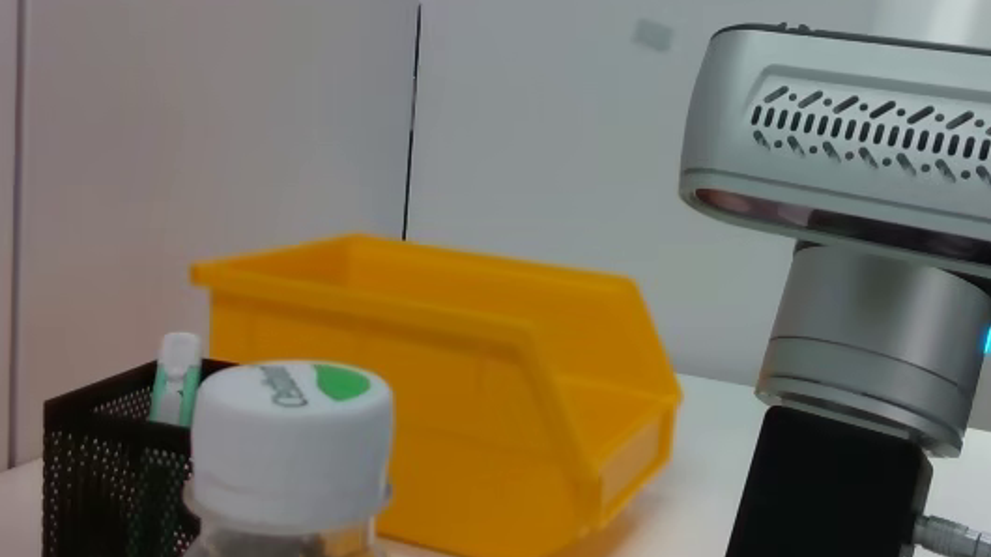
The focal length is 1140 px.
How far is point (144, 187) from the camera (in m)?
0.66
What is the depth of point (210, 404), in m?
0.18
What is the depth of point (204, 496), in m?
0.18
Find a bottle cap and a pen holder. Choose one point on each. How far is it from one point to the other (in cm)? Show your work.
Bottle cap: at (288, 434), depth ≈ 17.6 cm
Pen holder: at (118, 524), depth ≈ 37.5 cm
Gap across the image ≈ 12.6 cm
Depth gap = 37.5 - 17.6 = 19.9 cm
Total distance = √(gap across the image² + depth gap²) = √(12.6² + 19.9²) = 23.6 cm
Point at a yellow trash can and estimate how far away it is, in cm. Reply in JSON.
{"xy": [537, 393], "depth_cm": 50.0}
